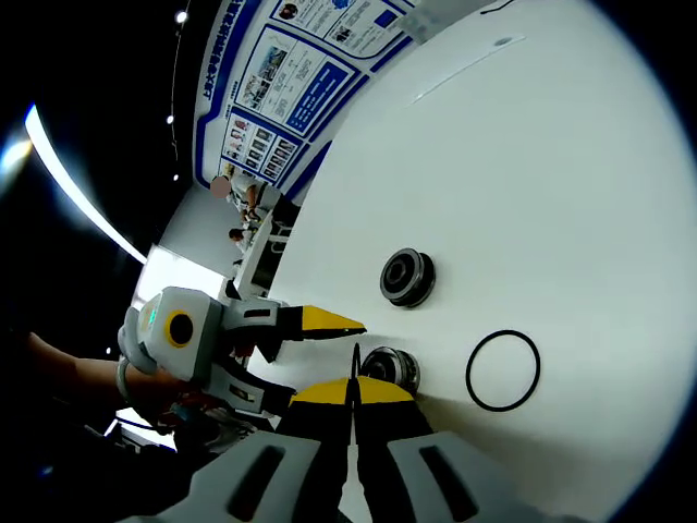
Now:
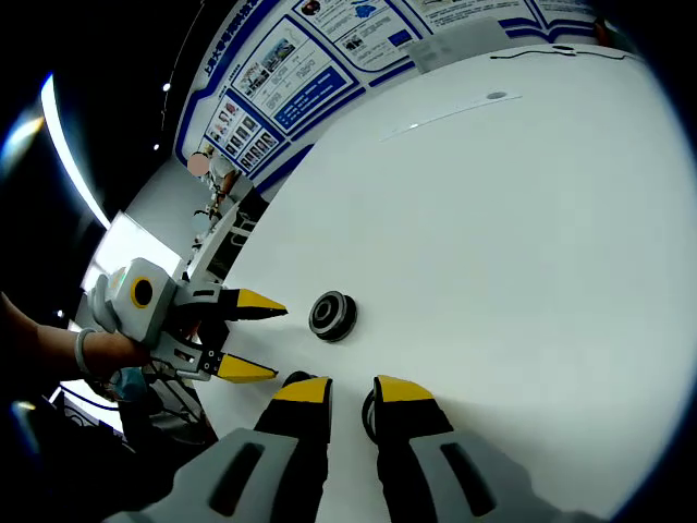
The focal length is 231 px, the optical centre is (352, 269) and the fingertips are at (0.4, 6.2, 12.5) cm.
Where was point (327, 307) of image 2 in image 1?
[401, 268]
